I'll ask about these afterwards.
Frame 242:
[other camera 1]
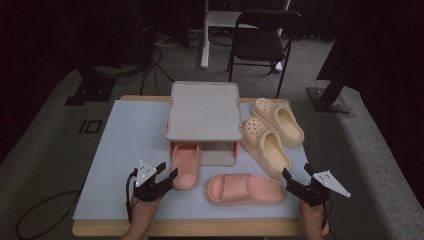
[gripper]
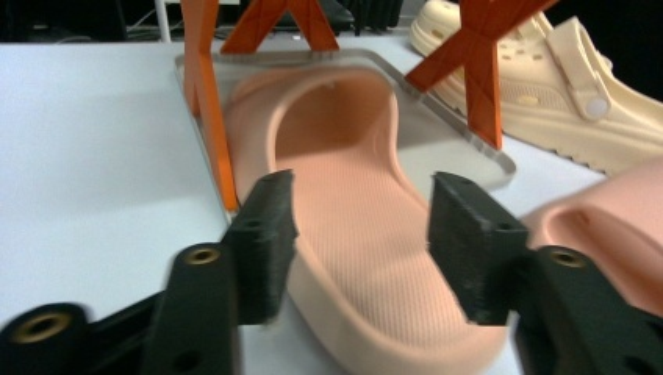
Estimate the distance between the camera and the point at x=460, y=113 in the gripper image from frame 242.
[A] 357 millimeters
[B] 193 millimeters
A
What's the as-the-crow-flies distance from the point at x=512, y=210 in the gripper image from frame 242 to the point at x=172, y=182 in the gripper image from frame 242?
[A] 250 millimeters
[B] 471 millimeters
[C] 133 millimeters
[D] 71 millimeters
A
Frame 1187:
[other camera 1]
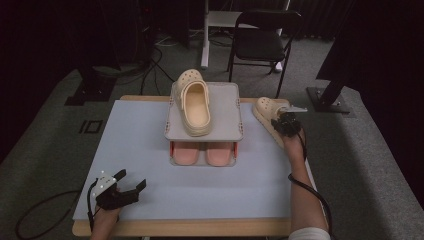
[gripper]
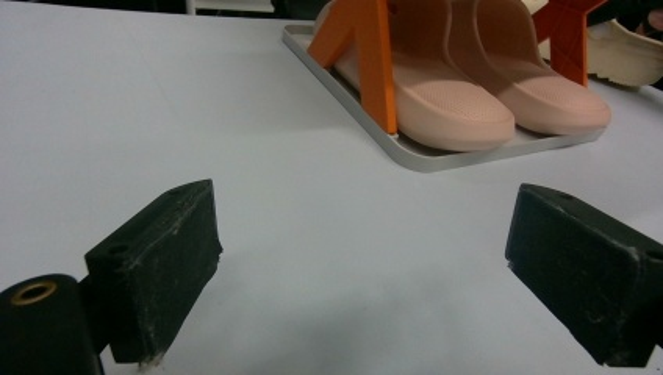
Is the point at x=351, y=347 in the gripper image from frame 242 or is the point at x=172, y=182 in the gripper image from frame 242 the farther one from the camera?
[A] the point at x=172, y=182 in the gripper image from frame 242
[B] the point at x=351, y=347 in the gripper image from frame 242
A
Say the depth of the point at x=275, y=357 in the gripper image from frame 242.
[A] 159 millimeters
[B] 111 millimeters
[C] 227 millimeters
A
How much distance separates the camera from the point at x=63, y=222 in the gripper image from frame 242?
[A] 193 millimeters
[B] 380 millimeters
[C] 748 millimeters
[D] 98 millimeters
A
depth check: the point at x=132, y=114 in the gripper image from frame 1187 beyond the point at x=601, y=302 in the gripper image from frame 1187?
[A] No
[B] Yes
B
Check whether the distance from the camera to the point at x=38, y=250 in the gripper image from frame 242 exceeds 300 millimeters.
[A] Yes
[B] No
B
